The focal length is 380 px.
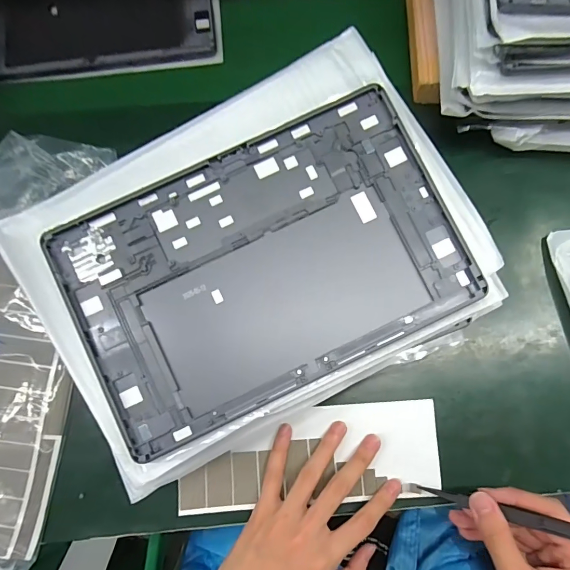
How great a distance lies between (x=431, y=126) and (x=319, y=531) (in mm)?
374

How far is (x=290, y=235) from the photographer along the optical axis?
0.269 m

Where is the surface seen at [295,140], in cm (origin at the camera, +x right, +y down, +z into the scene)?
(1.0, -9.8, 28.3)

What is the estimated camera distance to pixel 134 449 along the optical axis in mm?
246

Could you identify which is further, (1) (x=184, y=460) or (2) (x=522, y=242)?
(2) (x=522, y=242)

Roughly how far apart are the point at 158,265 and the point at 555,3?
1.098 ft

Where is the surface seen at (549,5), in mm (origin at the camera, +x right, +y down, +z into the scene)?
(189, -196, 277)

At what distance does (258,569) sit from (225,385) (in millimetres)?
141

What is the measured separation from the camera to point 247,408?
244mm

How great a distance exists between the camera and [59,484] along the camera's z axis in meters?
0.328

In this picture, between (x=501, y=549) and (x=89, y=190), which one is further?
(x=89, y=190)

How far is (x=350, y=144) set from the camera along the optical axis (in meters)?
0.277

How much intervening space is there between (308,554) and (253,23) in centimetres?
50.6

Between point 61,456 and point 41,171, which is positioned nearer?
point 61,456

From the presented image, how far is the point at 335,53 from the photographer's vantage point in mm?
291

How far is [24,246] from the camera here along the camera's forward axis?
0.281 m

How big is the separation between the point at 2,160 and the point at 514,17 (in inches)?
16.65

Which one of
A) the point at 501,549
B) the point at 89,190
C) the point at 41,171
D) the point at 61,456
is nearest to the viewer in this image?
the point at 501,549

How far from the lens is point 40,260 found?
27.8 cm

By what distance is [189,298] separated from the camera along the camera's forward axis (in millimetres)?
268

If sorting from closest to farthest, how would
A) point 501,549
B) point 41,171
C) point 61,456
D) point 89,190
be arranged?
point 501,549
point 89,190
point 61,456
point 41,171

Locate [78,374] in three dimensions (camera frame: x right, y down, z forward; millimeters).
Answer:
(-132, 60, 262)

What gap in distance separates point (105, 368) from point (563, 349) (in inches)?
14.30
